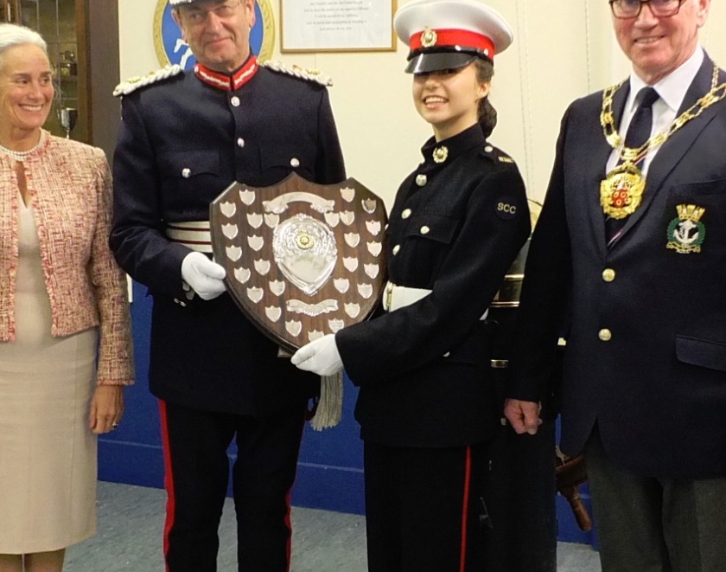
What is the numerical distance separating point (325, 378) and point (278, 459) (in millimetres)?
249

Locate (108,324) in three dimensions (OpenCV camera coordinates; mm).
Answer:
(-541, 81, 2762)

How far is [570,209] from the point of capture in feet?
7.80

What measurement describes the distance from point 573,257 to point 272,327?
0.57m

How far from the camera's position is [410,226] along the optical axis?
8.13 ft

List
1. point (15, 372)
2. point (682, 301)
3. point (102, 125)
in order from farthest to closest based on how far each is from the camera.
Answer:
point (102, 125), point (15, 372), point (682, 301)

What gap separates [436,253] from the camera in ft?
8.04

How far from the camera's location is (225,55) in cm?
268

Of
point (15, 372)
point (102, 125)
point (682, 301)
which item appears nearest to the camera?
point (682, 301)

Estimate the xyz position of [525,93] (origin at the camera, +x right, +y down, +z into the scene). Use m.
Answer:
(0.50, -0.59, 4.08)

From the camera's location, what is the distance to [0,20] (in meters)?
4.51

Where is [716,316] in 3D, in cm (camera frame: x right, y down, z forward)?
(59, 5, 222)

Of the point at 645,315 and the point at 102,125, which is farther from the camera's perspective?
the point at 102,125

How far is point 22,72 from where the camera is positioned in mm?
2580

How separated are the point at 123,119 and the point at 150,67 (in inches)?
74.7

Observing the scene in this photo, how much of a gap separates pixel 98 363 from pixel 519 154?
1759 mm

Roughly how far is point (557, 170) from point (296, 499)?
230cm

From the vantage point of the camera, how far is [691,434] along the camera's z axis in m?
2.24

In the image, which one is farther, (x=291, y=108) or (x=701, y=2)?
(x=291, y=108)

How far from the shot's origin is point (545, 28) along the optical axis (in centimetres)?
404

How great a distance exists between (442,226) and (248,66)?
0.60 m

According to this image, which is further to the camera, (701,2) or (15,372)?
(15,372)

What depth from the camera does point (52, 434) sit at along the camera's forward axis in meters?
2.72
